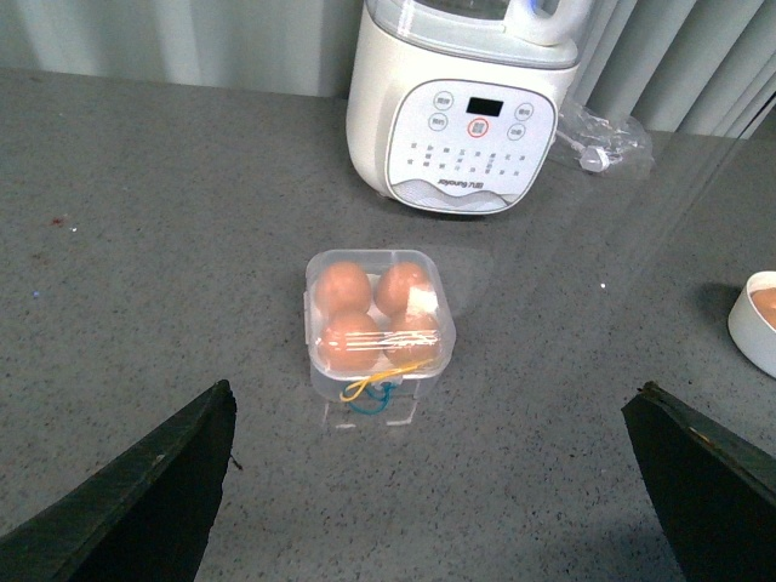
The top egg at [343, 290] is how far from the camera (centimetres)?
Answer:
Around 34.1 centimetres.
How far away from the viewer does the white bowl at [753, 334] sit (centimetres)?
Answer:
Roughly 43.0 centimetres.
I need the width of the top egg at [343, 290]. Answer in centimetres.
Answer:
Maybe 3.9 centimetres.
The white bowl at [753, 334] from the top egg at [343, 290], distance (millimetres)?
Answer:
About 372 millimetres apart.
